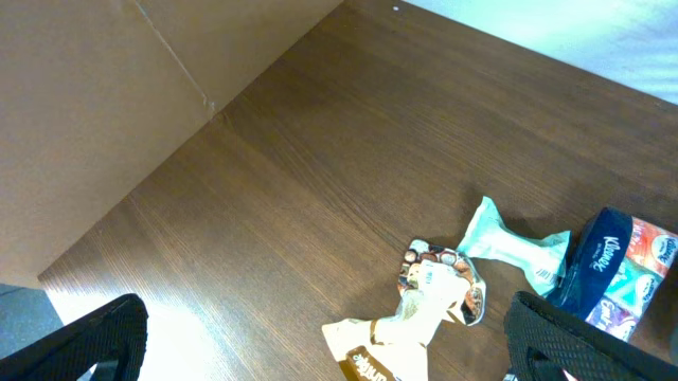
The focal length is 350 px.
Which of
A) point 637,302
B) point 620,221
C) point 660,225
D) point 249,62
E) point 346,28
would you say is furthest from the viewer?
point 346,28

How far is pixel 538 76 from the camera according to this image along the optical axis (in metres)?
0.546

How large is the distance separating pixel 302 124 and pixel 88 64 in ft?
0.991

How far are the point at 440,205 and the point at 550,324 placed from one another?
0.410 m

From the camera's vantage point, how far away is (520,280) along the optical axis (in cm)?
41.7

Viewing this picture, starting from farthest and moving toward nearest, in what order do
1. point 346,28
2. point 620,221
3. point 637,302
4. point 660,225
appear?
point 346,28 → point 660,225 → point 620,221 → point 637,302

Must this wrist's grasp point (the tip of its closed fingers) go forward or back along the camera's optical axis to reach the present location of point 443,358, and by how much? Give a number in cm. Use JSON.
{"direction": "forward", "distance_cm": 29.9}

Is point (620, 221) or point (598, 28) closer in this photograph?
point (620, 221)

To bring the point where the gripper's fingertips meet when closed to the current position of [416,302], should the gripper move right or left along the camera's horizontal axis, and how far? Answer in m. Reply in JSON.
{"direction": "right", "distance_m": 0.089}

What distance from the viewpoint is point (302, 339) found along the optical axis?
1.413 feet

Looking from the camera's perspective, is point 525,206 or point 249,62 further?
point 249,62

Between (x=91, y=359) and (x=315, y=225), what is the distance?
43.1 centimetres

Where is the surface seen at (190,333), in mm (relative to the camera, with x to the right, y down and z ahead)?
(-200, 191, 458)

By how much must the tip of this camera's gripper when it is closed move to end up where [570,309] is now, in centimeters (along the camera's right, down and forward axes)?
(23.9, 8.9, 25.6)

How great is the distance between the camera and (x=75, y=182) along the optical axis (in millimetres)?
503

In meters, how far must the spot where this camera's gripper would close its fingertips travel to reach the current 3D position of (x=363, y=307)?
0.359

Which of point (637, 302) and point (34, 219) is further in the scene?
point (34, 219)

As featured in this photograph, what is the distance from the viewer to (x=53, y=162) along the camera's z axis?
0.466 m

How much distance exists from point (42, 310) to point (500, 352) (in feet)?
4.931

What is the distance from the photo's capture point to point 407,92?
57.7cm

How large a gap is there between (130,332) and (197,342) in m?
0.432

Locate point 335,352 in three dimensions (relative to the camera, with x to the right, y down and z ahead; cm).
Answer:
(-0.5, 18.3, 38.9)

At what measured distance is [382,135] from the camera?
547 millimetres

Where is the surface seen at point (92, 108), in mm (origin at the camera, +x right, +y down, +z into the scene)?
(-337, -113, 464)

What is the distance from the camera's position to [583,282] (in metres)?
0.358

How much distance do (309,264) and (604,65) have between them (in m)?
0.527

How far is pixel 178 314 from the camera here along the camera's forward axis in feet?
1.550
